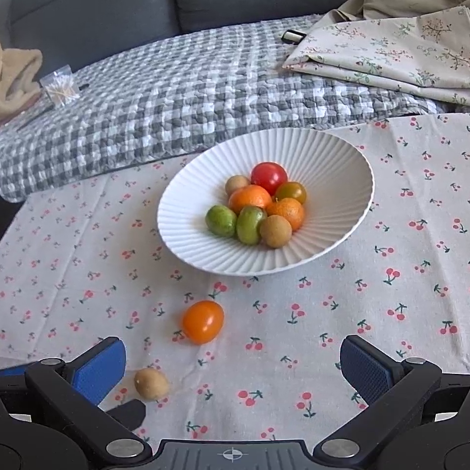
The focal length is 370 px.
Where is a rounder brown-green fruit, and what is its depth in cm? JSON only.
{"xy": [275, 230], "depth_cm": 31.0}
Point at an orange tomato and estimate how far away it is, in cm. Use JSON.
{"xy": [201, 324], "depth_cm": 28.8}
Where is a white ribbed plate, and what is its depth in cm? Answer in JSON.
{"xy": [335, 175], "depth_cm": 35.7}
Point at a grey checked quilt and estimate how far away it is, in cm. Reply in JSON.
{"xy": [187, 92], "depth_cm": 51.5}
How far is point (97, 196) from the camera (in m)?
0.505
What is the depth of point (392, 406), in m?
0.067
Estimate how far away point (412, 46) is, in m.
0.467
